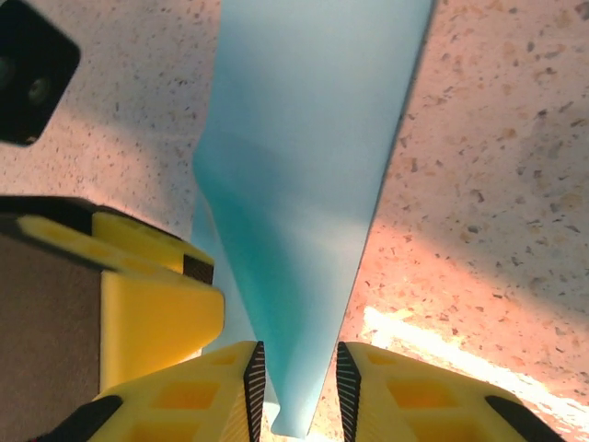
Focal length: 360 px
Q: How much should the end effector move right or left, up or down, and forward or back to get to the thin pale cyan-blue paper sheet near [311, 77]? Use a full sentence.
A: The end effector reaches the thin pale cyan-blue paper sheet near [311, 77] with its fingertips after moving 0.004 m right, 0.062 m up and 0.080 m forward.
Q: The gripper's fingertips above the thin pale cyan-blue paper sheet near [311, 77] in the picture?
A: No.
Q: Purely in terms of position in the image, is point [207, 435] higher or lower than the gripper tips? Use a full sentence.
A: In the image, point [207, 435] appears lower than the gripper tips.
